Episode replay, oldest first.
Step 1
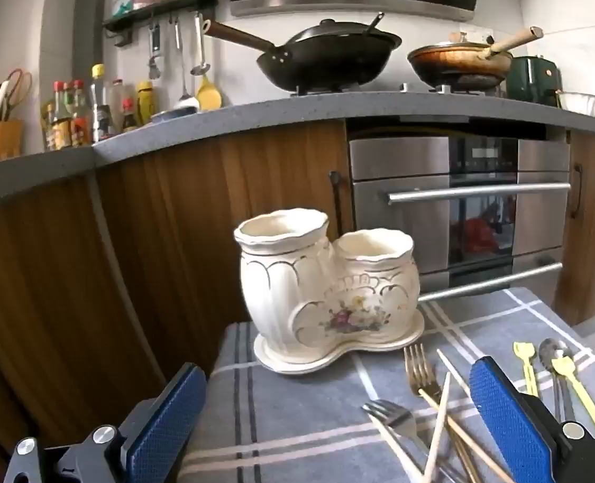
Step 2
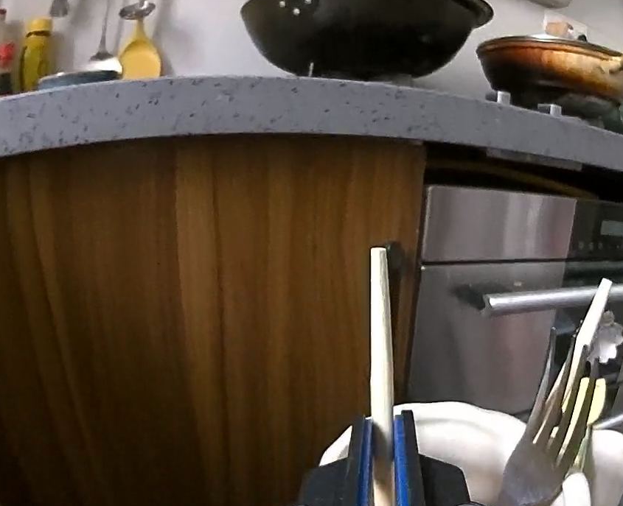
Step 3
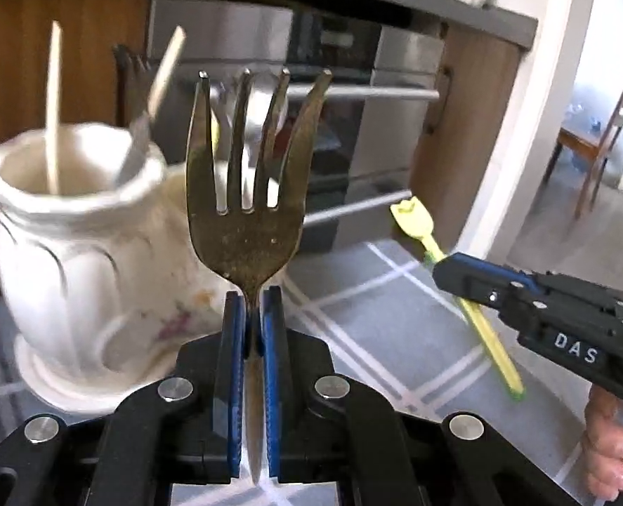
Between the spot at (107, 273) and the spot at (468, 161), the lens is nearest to the spot at (107, 273).
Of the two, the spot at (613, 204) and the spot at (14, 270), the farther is the spot at (613, 204).
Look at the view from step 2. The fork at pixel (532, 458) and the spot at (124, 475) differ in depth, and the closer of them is the fork at pixel (532, 458).
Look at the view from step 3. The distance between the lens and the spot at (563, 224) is 2037 mm.
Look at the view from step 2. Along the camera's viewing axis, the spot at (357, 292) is 413 mm out.
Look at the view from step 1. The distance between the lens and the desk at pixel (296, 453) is 225 mm.
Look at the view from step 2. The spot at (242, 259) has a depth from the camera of 377 mm.
